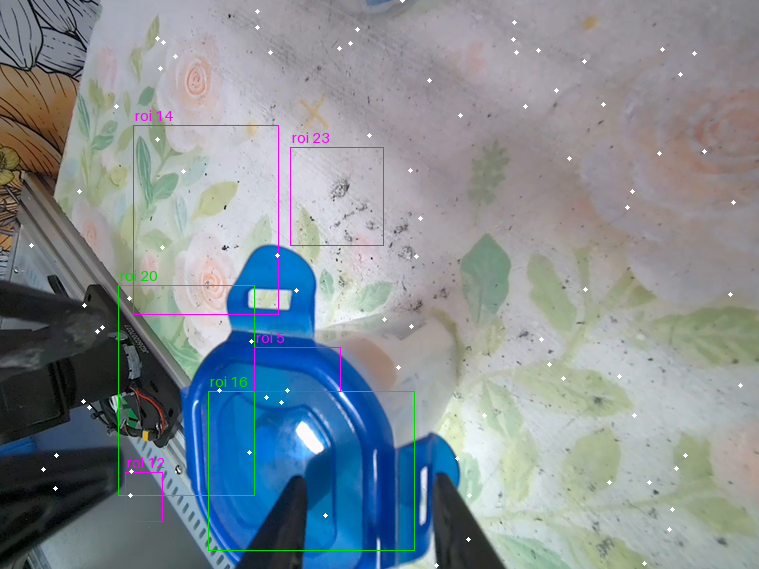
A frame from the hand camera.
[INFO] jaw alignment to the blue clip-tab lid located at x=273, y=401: 0.033 meters to the left, 0.009 meters up.
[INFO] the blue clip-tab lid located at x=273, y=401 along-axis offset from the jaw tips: 0.023 meters.
